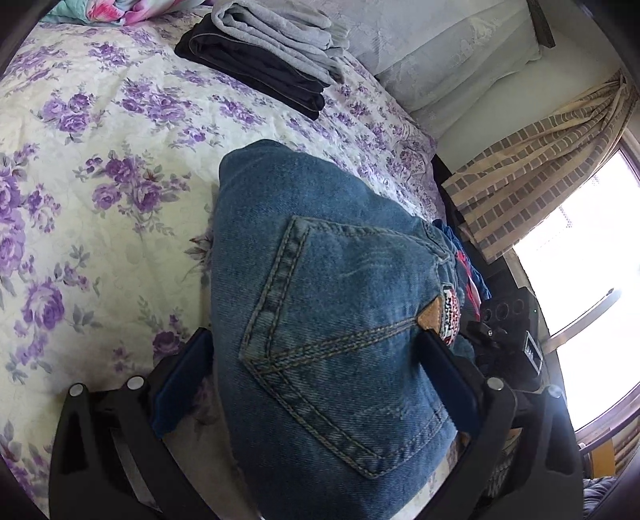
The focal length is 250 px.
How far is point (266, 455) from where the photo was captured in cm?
6.3

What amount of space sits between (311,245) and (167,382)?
7.3cm

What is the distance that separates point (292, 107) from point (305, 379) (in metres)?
0.403

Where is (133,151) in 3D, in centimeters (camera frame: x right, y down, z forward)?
(-10.9, -6.7, 10.6)

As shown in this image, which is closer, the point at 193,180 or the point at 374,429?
the point at 374,429

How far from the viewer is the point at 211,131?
0.171 meters

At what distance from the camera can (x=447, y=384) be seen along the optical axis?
0.241 feet

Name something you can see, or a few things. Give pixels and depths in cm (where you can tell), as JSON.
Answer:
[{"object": "striped curtain", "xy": [539, 159]}, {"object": "folded blue jeans", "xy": [320, 280], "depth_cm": 8.8}, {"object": "floral bedspread", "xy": [100, 199]}]

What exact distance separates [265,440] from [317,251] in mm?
71

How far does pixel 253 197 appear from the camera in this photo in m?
0.099

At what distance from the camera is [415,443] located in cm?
7.0

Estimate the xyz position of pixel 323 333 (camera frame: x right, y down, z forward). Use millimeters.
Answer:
(2, 23, 79)

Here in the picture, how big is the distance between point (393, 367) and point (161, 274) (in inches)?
4.09

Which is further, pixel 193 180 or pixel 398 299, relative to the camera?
pixel 193 180

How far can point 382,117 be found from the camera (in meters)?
0.642

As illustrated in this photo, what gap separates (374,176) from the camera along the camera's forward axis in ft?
1.526

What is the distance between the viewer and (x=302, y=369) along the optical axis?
0.073 metres

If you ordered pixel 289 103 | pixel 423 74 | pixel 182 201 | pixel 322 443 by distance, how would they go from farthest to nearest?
pixel 423 74, pixel 289 103, pixel 182 201, pixel 322 443
